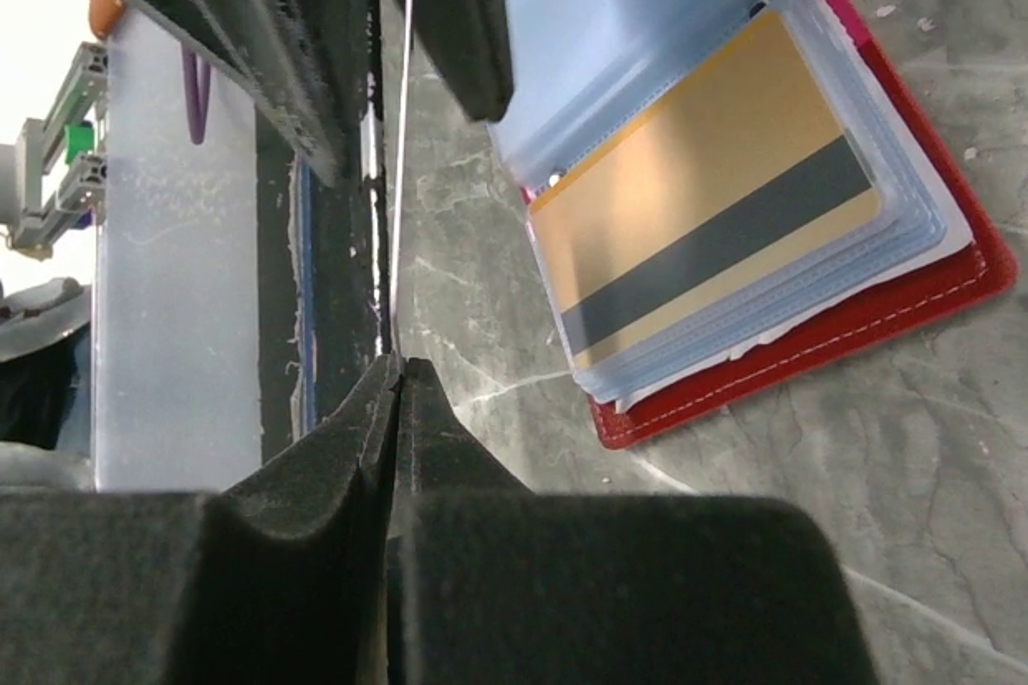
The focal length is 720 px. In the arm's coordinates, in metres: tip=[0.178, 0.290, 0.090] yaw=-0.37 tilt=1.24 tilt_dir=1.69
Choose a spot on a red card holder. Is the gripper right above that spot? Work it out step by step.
Red card holder: at (941, 288)
Where the gripper would land: (611, 373)
Error right in the picture: about 0.073 m
Error up in the picture: about 0.017 m
Picture right, in the arm's axes = (cos(yaw), sin(yaw)) = (cos(-0.37), sin(-0.37)) = (0.932, -0.362)
Picture up, in the arm's axes = (-sin(yaw), cos(yaw)) = (0.362, 0.932)
Move = error right * picture right + error up * picture up = 0.073 * (0.932, -0.362) + 0.017 * (0.362, 0.932) = (0.074, -0.011) m
Goal = tip + move = (0.178, 0.290) + (0.074, -0.011) = (0.252, 0.279) m
Distance to move = sqrt(0.074^2 + (-0.011)^2) = 0.075 m
Lined up (within 0.02 m)? 0.075 >= 0.02, so no
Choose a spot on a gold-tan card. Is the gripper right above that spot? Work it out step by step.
Gold-tan card: at (722, 187)
Where the gripper would land: (611, 373)
Error right in the picture: about 0.034 m
Error up in the picture: about 0.043 m
Picture right, in the arm's axes = (cos(yaw), sin(yaw)) = (cos(-0.37), sin(-0.37)) = (0.932, -0.362)
Picture up, in the arm's axes = (-sin(yaw), cos(yaw)) = (0.362, 0.932)
Move = error right * picture right + error up * picture up = 0.034 * (0.932, -0.362) + 0.043 * (0.362, 0.932) = (0.047, 0.028) m
Goal = tip + move = (0.178, 0.290) + (0.047, 0.028) = (0.225, 0.318) m
Distance to move = sqrt(0.047^2 + 0.028^2) = 0.055 m
Lined up (within 0.02 m)? 0.055 >= 0.02, so no
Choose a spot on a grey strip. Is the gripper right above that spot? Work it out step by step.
Grey strip: at (823, 181)
Where the gripper would land: (611, 373)
Error right in the picture: about 0.057 m
Error up in the picture: about 0.039 m
Picture right, in the arm's axes = (cos(yaw), sin(yaw)) = (cos(-0.37), sin(-0.37)) = (0.932, -0.362)
Picture up, in the arm's axes = (-sin(yaw), cos(yaw)) = (0.362, 0.932)
Move = error right * picture right + error up * picture up = 0.057 * (0.932, -0.362) + 0.039 * (0.362, 0.932) = (0.067, 0.016) m
Goal = tip + move = (0.178, 0.290) + (0.067, 0.016) = (0.245, 0.306) m
Distance to move = sqrt(0.067^2 + 0.016^2) = 0.069 m
Lined up (within 0.02 m)? 0.069 >= 0.02, so no
